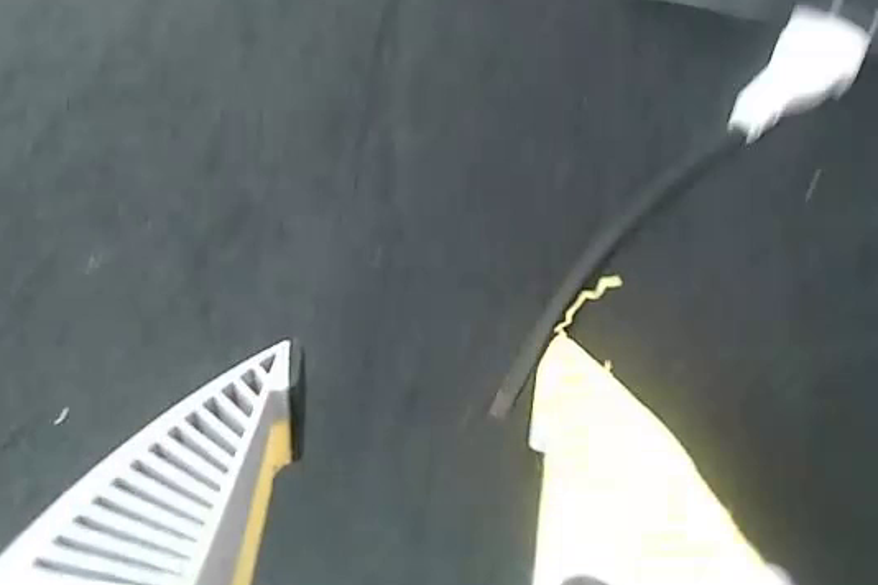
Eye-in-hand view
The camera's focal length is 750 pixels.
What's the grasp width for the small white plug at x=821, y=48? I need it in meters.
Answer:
0.021 meters
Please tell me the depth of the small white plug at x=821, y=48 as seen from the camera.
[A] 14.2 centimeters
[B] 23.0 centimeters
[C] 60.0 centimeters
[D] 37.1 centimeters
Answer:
[B] 23.0 centimeters
